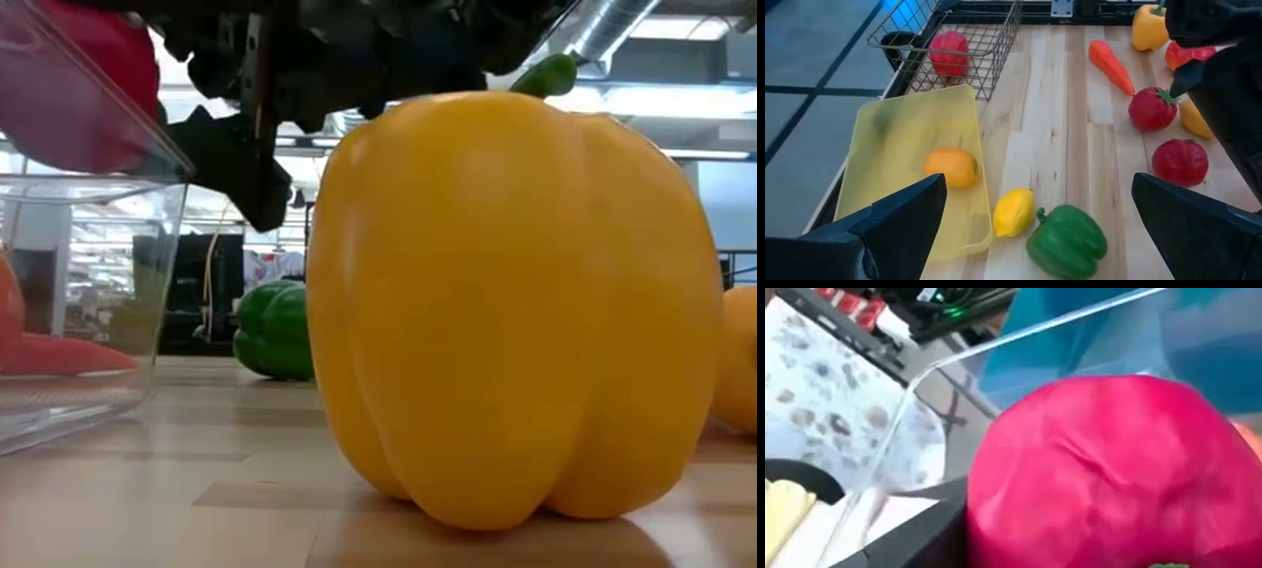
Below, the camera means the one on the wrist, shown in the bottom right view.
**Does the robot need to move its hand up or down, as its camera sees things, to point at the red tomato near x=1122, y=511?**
Up.

